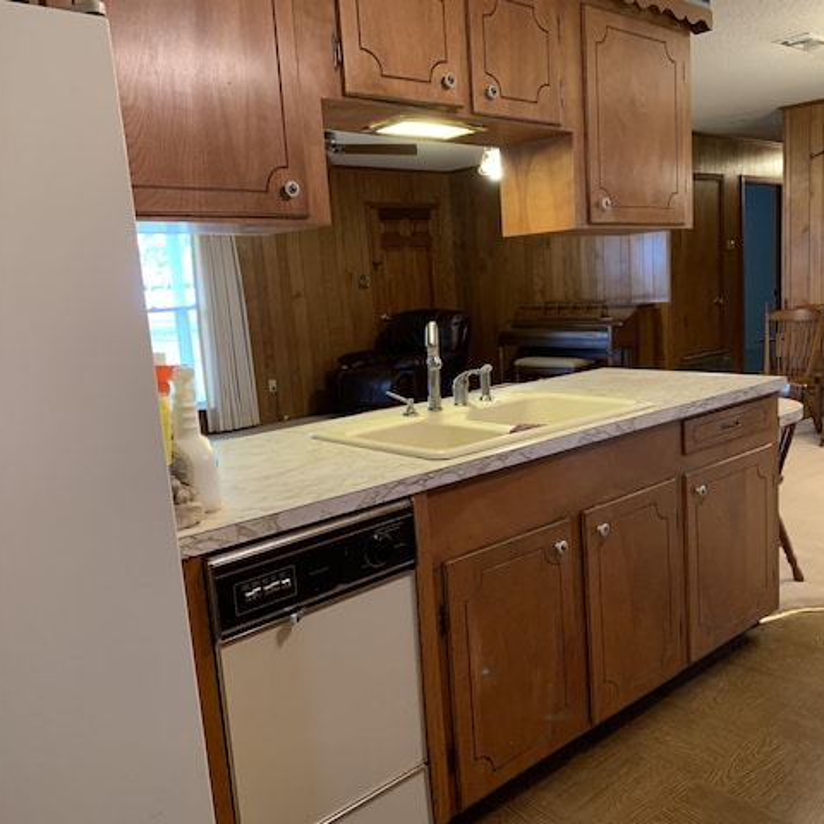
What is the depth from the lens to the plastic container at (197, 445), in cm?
141.4
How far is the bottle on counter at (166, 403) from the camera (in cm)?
137.2
